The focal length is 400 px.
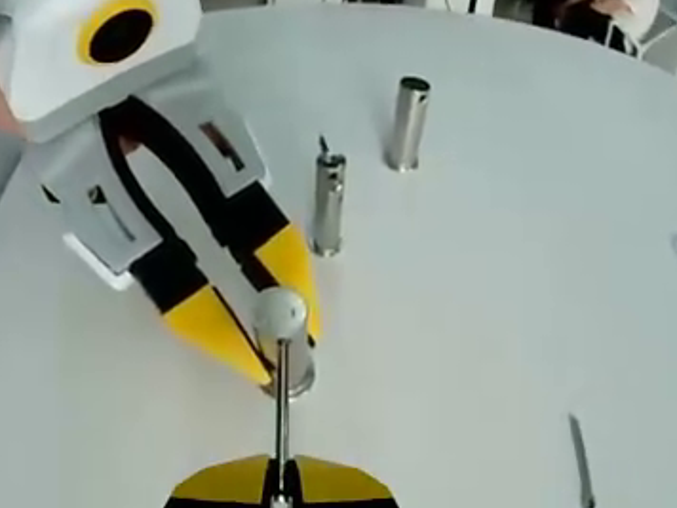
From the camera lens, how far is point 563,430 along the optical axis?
0.175 metres

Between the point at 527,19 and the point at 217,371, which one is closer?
the point at 217,371

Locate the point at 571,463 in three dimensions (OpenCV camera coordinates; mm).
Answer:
(128, 103, 164)

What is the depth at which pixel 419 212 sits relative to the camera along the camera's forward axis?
254mm

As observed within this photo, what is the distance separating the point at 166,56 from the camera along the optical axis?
0.414ft

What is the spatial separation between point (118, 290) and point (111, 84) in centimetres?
12.8

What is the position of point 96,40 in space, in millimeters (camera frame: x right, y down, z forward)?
(-68, -65, 91)

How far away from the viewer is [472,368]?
0.193 metres

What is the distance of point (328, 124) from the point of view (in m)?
0.305

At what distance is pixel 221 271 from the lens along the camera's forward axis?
0.216 meters

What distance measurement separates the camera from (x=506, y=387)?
0.188m

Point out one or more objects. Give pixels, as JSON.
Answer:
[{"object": "cotter pin", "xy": [280, 410]}]

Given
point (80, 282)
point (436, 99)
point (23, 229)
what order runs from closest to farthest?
point (80, 282), point (23, 229), point (436, 99)

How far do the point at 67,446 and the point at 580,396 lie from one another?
0.272 meters

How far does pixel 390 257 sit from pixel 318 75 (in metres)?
0.215

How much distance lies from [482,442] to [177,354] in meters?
0.157

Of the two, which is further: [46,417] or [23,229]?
[23,229]

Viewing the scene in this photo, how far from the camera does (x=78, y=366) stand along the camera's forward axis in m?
0.172
